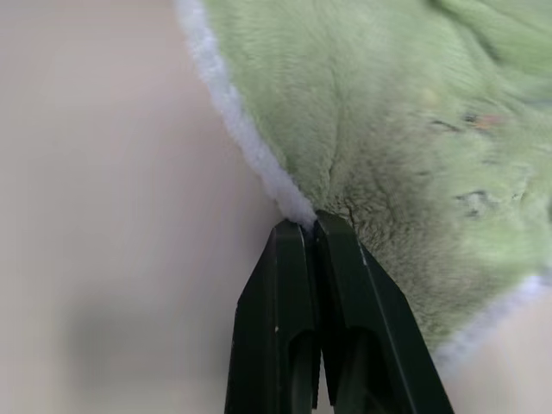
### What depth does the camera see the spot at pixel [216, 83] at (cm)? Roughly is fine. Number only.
9

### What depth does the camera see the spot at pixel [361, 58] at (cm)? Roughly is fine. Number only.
10

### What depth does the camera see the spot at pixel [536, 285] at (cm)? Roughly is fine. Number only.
10

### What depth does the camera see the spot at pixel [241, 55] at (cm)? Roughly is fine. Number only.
9

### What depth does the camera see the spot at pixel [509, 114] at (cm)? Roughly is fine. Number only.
11

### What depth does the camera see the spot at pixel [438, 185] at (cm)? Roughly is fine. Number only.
10

